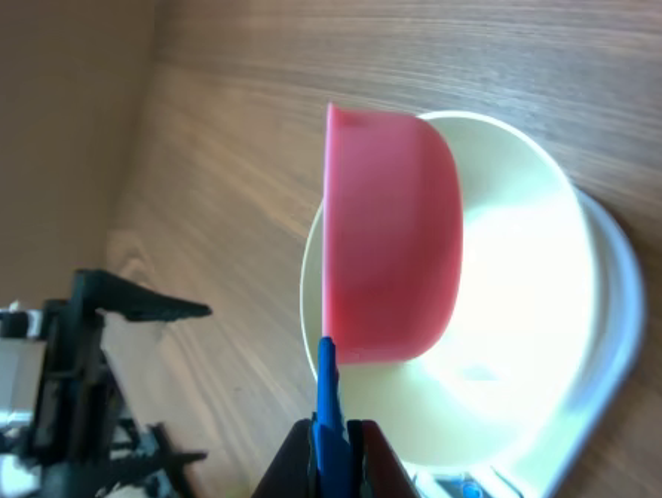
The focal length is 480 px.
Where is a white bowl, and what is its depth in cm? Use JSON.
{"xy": [460, 403], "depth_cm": 26.8}
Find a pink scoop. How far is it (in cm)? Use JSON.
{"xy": [392, 259], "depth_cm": 11.3}
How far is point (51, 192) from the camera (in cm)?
82.7
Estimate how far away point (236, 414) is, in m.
0.527
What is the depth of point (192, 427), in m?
0.602
